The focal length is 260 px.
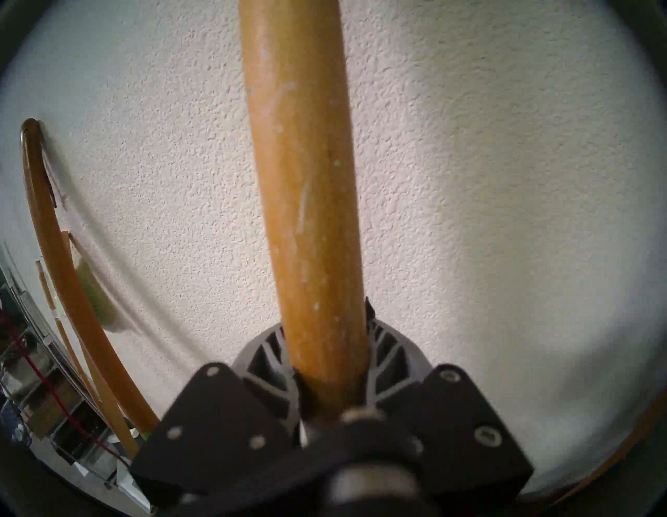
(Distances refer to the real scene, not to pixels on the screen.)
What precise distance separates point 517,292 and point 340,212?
0.567ft

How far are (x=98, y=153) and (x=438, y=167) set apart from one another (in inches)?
11.93

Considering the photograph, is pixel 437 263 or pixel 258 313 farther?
pixel 258 313

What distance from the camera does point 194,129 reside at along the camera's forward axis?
17.4cm

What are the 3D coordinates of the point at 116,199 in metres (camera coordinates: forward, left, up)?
(0.229, 0.217, 0.056)

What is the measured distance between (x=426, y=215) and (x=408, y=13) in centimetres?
11.7

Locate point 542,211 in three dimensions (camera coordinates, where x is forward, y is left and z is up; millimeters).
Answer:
(142, -134, 26)

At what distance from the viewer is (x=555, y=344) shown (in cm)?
18.3

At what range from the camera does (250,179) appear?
182 millimetres

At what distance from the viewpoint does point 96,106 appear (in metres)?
0.18

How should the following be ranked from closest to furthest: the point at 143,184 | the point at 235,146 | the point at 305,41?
the point at 305,41 → the point at 235,146 → the point at 143,184

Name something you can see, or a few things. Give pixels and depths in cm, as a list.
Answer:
- speckled stick (307, 180): 6.7 cm

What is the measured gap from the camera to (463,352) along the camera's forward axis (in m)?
0.21

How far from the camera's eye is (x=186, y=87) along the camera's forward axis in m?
0.16

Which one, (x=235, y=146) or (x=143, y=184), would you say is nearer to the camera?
(x=235, y=146)

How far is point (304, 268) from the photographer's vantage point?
75mm

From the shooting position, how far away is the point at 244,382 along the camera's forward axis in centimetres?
7.8

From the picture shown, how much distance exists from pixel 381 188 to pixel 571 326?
0.19 metres
